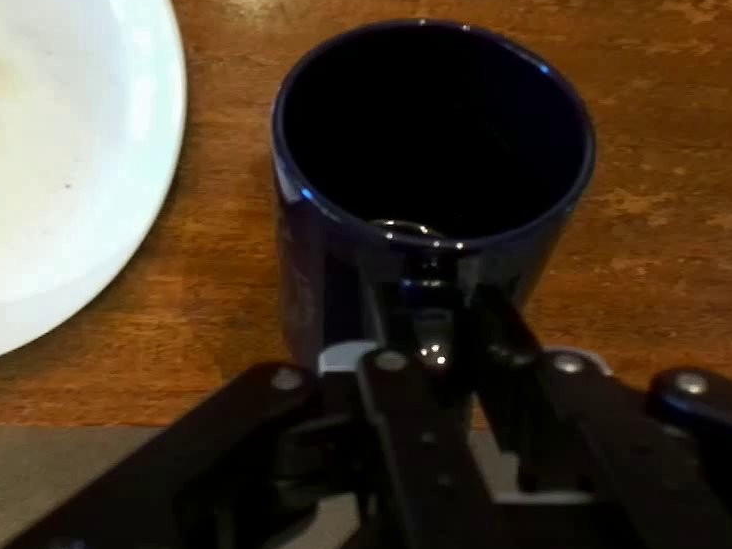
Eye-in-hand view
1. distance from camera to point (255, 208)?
32.9 centimeters
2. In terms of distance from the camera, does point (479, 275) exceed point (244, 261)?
no
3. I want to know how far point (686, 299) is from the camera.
37.2 centimeters
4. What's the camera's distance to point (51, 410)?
31.5 centimeters
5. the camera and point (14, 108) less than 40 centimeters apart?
yes
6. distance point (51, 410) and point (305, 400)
24.2 centimeters
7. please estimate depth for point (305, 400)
11.5 centimeters
